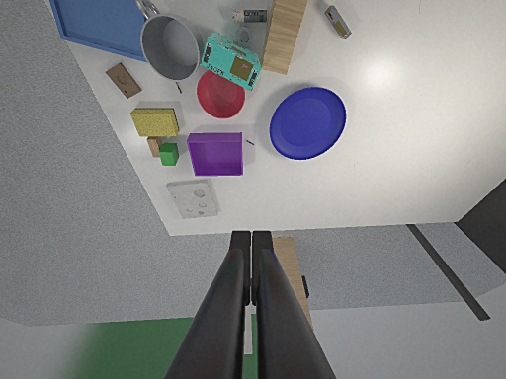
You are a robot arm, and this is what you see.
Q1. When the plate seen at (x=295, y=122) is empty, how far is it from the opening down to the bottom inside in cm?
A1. 2.5

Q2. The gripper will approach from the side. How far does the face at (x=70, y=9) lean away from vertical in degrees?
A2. 90

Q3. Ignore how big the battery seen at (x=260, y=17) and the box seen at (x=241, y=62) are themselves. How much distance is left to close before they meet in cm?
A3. 2.8

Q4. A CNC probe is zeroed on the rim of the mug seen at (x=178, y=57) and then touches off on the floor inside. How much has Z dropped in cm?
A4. 9.7

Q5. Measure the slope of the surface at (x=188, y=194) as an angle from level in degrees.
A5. 1

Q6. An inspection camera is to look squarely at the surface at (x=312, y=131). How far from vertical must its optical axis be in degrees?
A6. 0

